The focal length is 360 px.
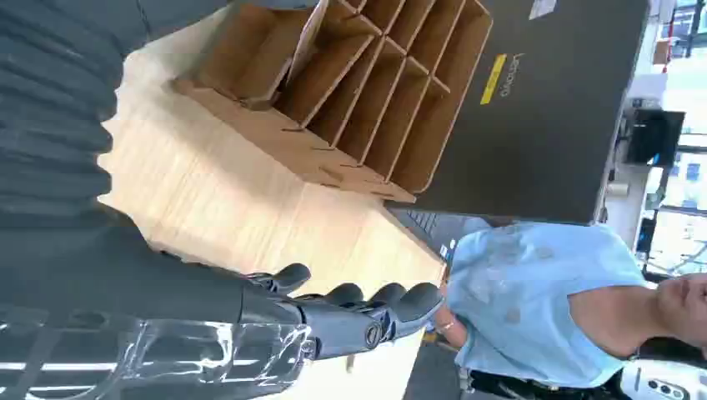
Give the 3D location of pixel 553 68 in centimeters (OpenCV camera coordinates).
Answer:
(20.2, -13.7, 36.3)

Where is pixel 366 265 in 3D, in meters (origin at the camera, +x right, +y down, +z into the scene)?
(0.016, 0.081, 0.468)

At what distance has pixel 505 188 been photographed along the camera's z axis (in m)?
0.336

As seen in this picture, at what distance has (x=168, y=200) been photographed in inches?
10.30

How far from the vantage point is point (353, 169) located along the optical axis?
10.52 inches

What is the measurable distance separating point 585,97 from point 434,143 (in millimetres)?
155

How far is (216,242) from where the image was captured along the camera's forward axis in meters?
0.296

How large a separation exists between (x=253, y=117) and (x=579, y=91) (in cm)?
29.2

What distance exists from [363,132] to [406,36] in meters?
0.094

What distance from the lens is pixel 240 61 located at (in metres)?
0.269

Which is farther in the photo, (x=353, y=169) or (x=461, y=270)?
(x=461, y=270)

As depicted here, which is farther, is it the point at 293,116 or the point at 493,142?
the point at 493,142

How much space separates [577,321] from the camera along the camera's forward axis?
71.7 cm

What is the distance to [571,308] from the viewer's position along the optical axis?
0.728m

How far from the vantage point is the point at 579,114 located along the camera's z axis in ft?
1.044

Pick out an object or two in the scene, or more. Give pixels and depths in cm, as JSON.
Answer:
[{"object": "organizer", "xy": [350, 92], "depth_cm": 26.2}]

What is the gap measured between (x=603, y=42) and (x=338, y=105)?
0.268 meters

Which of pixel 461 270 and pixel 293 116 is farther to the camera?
pixel 461 270
